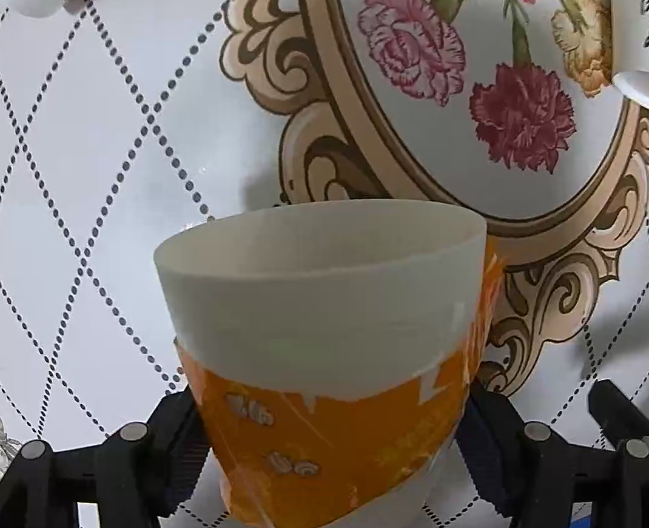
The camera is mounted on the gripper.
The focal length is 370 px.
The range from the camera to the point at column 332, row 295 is 6.1 centimetres.
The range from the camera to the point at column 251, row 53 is 11.9 centimetres.
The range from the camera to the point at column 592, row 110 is 12.5 centimetres.
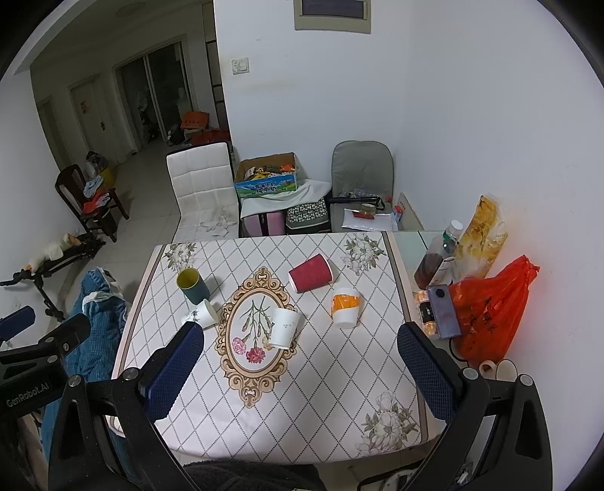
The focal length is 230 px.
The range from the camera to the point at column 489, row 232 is 46.9 centimetres.
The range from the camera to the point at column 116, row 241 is 182.0 centimetres.
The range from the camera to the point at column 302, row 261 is 73.2 centimetres.
